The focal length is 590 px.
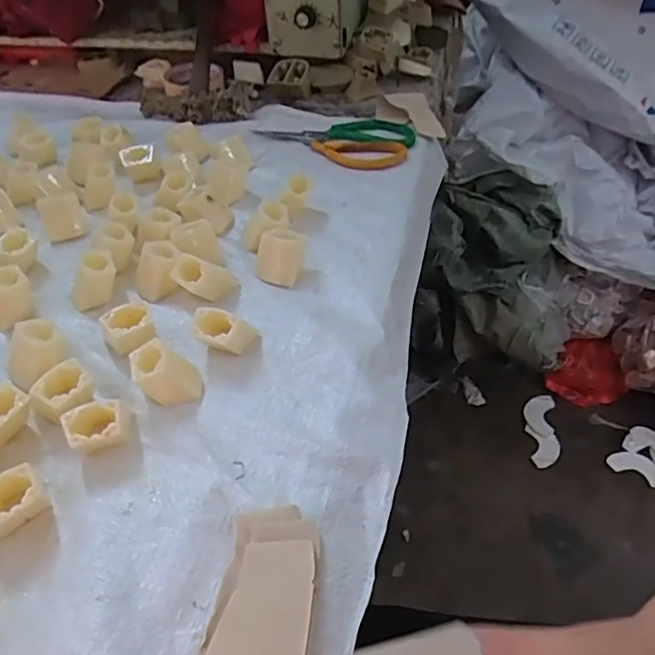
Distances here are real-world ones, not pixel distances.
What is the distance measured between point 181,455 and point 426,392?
99.5 centimetres

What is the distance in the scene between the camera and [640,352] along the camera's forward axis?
1.236 m

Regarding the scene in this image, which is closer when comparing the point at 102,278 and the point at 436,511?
the point at 102,278

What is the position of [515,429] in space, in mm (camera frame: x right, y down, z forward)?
(406, 220, 1260)

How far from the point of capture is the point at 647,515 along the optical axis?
110.1 centimetres

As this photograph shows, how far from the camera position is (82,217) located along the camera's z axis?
582 millimetres

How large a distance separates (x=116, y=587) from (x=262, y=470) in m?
0.103

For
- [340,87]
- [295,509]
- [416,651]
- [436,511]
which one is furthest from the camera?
[436,511]

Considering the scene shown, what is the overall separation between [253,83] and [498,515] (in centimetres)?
87.0

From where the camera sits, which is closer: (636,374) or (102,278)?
(102,278)

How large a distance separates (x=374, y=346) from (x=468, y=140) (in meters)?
0.770

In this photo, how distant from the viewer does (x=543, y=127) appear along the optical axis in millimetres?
1213

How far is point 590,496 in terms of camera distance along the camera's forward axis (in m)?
1.141

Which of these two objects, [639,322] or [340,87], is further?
[639,322]

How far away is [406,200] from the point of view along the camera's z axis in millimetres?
609

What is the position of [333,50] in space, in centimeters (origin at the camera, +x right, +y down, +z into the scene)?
(0.8, -36.7, 77.4)

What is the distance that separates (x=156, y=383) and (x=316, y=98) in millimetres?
533

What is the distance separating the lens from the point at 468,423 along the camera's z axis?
1.264 m

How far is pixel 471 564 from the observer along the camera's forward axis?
1057mm

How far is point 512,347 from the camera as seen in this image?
1.134 m

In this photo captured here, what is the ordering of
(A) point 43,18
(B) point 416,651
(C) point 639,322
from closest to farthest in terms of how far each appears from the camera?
(B) point 416,651 < (A) point 43,18 < (C) point 639,322

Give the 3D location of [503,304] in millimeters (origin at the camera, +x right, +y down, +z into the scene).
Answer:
(353, -47, 1175)

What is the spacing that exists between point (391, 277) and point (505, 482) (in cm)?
79.8
